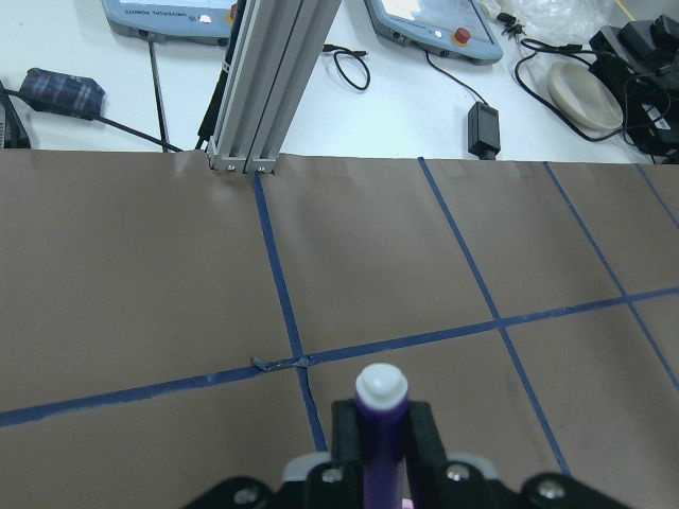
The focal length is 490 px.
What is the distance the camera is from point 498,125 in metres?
0.852

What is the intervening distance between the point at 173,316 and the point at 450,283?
300 mm

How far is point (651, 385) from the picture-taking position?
23.54 inches

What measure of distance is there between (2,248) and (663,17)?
1288 millimetres

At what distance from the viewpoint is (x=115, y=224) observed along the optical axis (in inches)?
17.22

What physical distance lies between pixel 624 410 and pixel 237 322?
448mm

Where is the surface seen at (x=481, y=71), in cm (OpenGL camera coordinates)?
(27.6, 36.9, -98.0)

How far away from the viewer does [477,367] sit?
1.676 feet

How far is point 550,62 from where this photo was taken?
43.90 inches

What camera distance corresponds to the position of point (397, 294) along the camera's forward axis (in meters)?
0.519

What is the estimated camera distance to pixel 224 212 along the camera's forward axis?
1.598 feet

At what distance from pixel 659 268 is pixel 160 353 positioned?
705 mm

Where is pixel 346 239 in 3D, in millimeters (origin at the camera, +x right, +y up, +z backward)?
(4, 19, -531)

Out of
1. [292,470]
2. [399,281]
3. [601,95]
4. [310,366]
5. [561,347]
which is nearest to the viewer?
[292,470]

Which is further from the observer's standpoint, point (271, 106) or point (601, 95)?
point (601, 95)

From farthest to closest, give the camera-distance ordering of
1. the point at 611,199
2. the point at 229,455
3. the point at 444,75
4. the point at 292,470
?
the point at 444,75
the point at 611,199
the point at 229,455
the point at 292,470

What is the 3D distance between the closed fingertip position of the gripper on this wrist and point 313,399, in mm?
276

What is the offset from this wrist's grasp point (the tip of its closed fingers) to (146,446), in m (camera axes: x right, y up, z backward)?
(-0.155, -0.082, -0.199)

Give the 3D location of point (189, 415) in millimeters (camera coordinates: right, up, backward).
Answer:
(-119, -123, -381)

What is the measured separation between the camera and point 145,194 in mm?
464

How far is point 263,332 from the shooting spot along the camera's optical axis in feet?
1.441

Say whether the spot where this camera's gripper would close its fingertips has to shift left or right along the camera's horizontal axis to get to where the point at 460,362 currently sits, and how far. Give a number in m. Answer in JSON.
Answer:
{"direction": "right", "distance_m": 0.109}

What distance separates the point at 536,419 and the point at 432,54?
70.2 centimetres

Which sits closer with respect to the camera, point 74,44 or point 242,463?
point 242,463

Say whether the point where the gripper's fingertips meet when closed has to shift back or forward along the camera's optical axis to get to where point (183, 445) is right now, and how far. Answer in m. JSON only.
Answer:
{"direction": "forward", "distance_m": 0.208}

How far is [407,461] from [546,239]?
0.602 m
